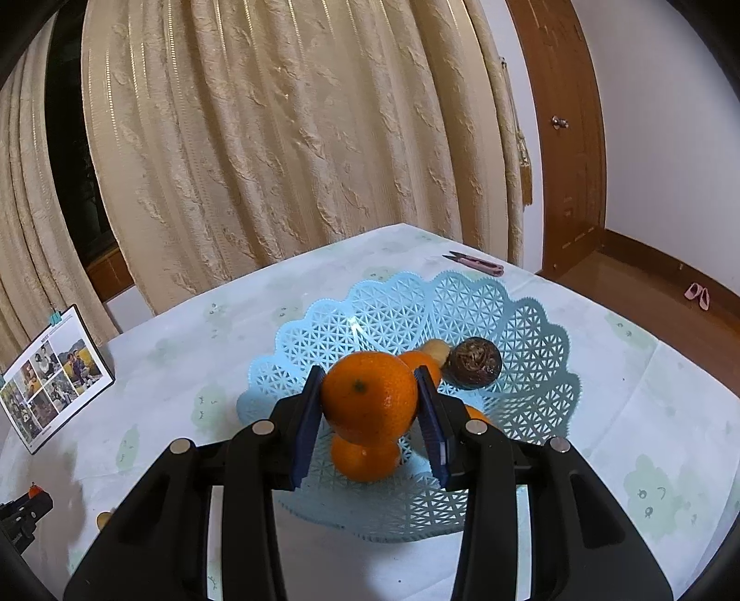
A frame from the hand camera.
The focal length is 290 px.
- camera range to the spot at pixel (427, 78) (mm): 583
- lens-to-spot at pixel (542, 429) distance (mm): 121
- depth at the spot at pixel (273, 202) (mm): 672
- more distant: the spot at pixel (308, 461) or the spot at pixel (472, 357): spot at pixel (472, 357)
- the spot at pixel (287, 196) z-depth (mm): 675
- the spot at pixel (430, 128) depth value (mm): 666
